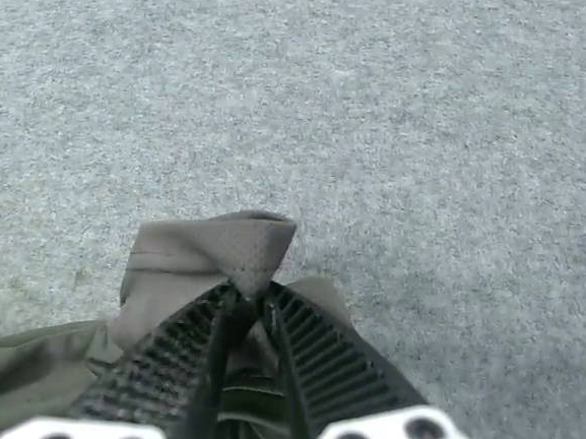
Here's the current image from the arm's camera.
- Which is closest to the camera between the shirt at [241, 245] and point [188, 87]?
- The shirt at [241, 245].
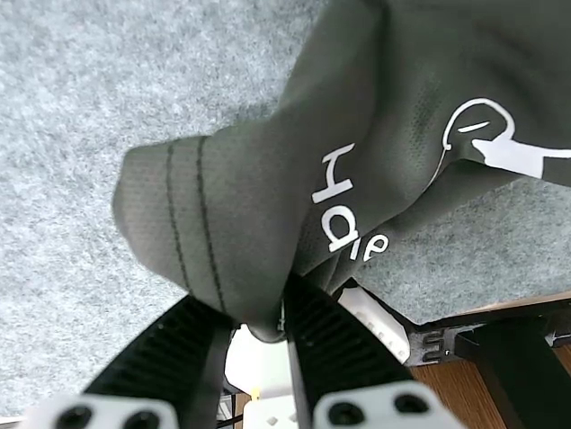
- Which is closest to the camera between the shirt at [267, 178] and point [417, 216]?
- The shirt at [267, 178].
